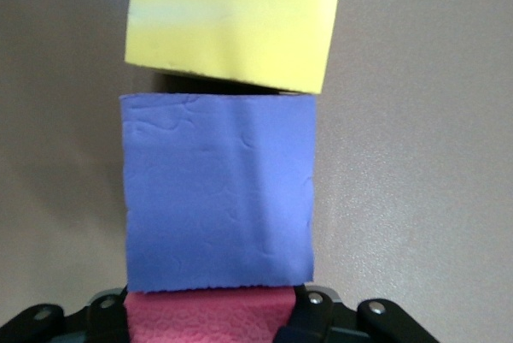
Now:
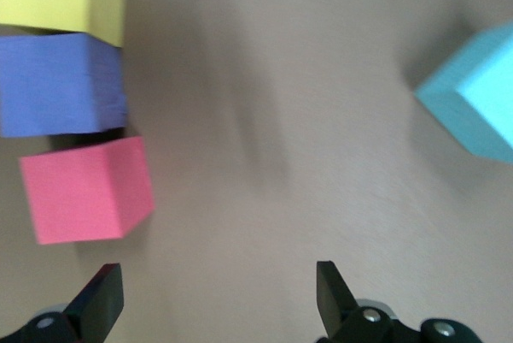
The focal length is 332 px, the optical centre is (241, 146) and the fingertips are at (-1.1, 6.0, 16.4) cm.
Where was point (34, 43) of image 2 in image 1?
[216, 108]
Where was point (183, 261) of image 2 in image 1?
out of view
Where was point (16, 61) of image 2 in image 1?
[170, 143]
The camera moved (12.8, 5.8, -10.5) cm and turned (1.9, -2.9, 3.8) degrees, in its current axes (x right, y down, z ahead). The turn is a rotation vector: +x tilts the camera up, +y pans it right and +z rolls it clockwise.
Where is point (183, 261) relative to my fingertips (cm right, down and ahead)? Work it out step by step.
Match in image 1: out of view, so can't triangulate
Depth by eye ≈ 27.0 cm
Right of the camera = (x - centre x) * depth / focal length = (183 - 241) * 27.0 / 332 = -4.7 cm
Down from the camera = (y - centre y) * depth / focal length = (261 - 146) * 27.0 / 332 = 9.4 cm
Offset = (right, down, depth) - fingertips = (-4.7, 9.4, 27.0) - (-1.1, 6.0, 16.4) = (-3.6, 3.4, 10.6) cm
Between the fingers? no
